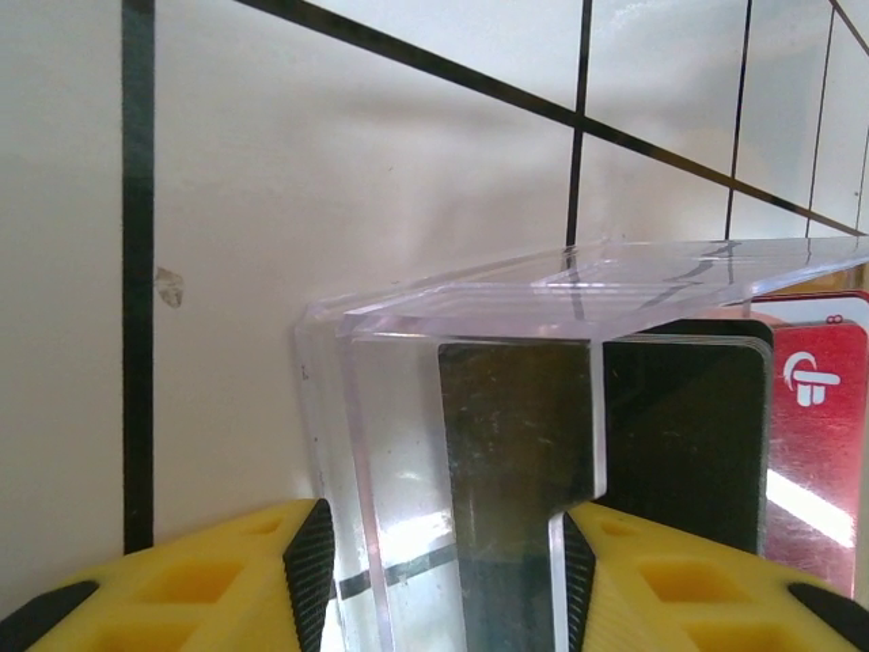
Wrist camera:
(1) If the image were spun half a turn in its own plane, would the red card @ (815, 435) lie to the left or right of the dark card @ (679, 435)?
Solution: Left
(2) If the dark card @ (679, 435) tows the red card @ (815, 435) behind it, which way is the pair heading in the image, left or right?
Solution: Left
